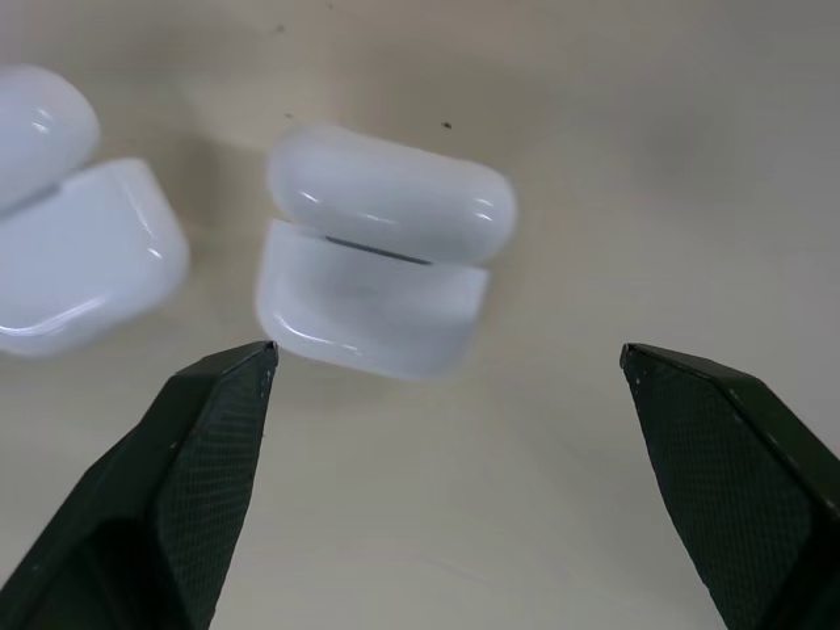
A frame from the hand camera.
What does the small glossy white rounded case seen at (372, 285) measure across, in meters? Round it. 0.05 m
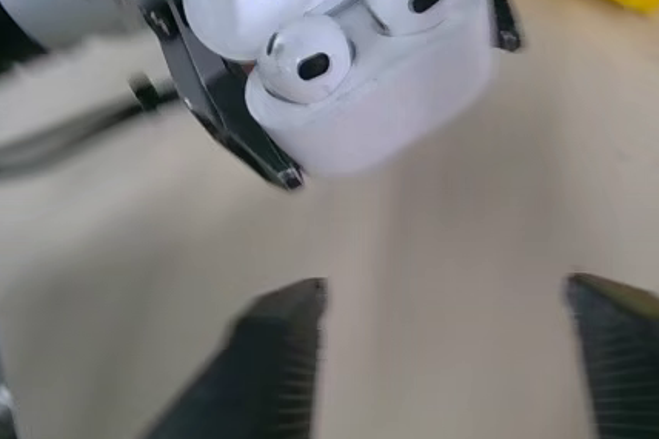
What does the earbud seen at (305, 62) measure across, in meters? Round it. 0.02 m
